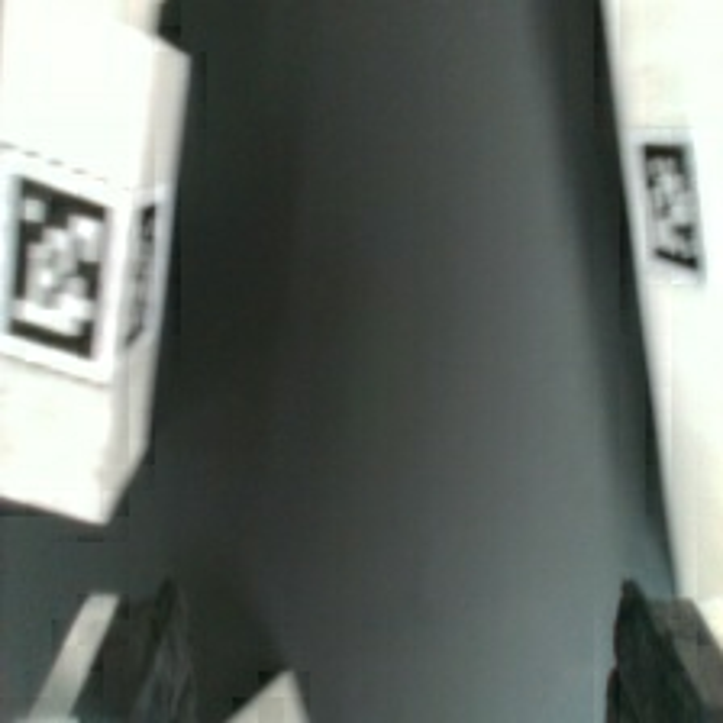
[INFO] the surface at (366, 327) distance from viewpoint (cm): 15.1
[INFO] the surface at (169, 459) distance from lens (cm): 14.9
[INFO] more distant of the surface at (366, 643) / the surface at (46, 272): surface at (366, 643)
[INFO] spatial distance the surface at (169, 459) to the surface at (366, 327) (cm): 6.1
